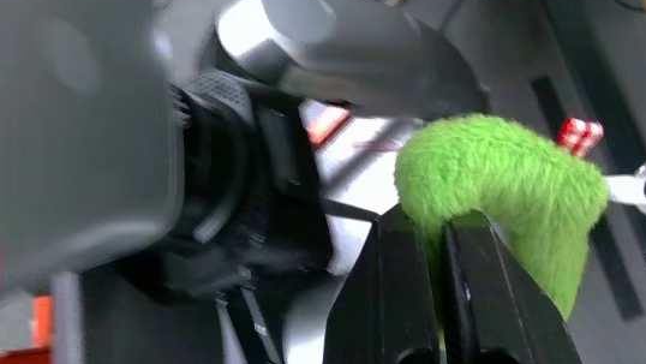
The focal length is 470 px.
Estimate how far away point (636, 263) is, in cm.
83.7
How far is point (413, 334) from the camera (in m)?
0.06
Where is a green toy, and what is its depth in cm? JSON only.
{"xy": [486, 163], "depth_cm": 9.2}
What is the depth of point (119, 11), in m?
0.12
